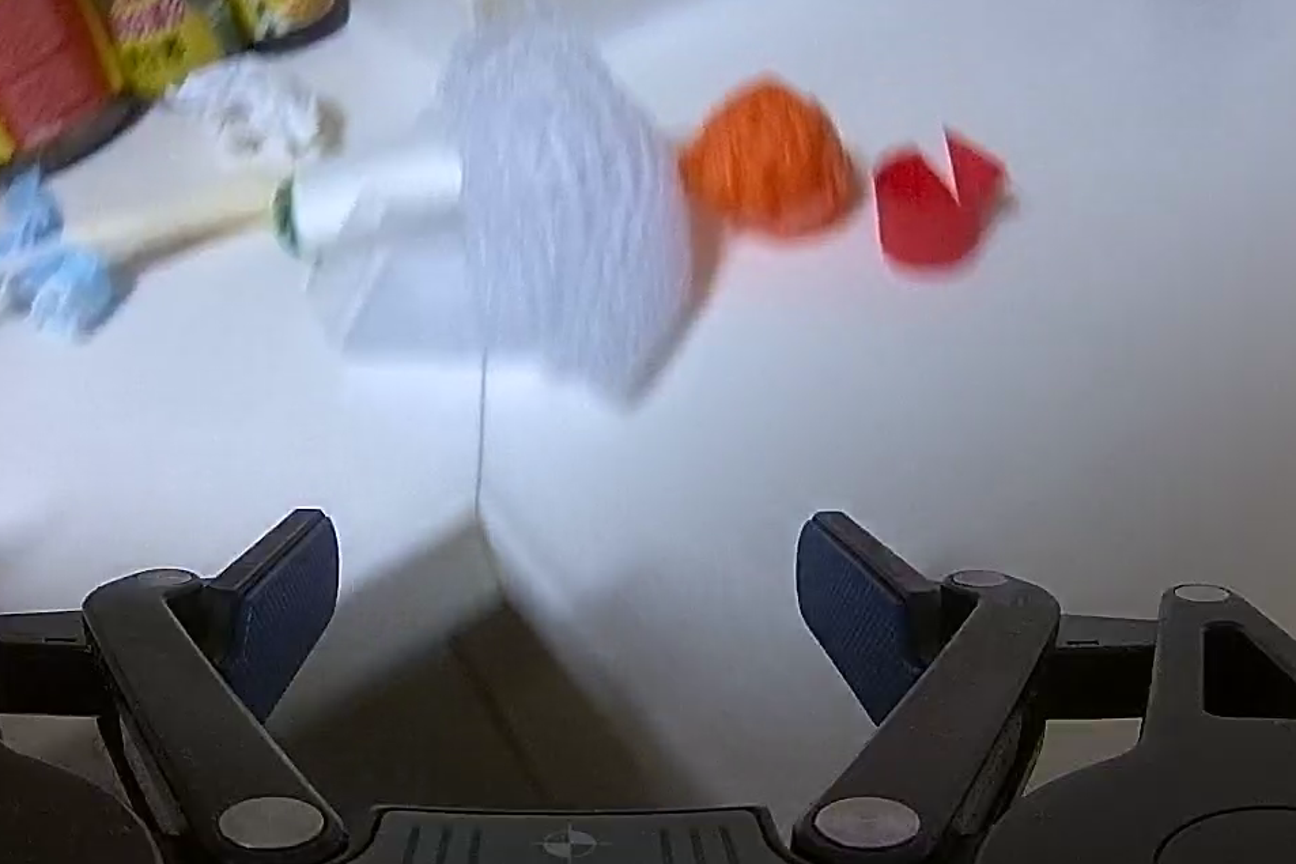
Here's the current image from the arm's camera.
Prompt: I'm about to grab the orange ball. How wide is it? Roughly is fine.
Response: Approximately 57 millimeters

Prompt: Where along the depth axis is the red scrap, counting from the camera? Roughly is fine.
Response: Approximately 293 millimeters

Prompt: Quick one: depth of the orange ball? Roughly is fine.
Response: Approximately 305 millimeters

